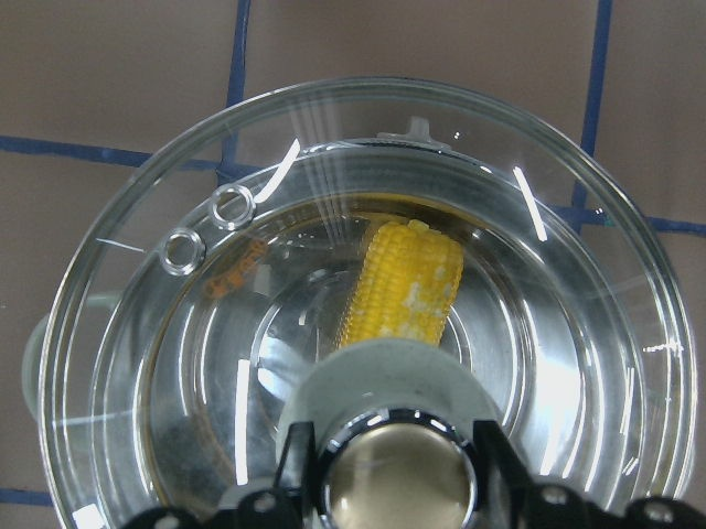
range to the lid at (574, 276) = 209 millimetres.
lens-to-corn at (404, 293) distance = 253 millimetres.
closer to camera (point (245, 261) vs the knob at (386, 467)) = The knob at (386, 467).
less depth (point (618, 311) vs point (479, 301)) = Point (618, 311).
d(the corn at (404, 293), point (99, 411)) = 140 millimetres.
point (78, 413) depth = 180 millimetres.
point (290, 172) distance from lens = 201 millimetres.
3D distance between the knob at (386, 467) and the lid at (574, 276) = 125 millimetres.
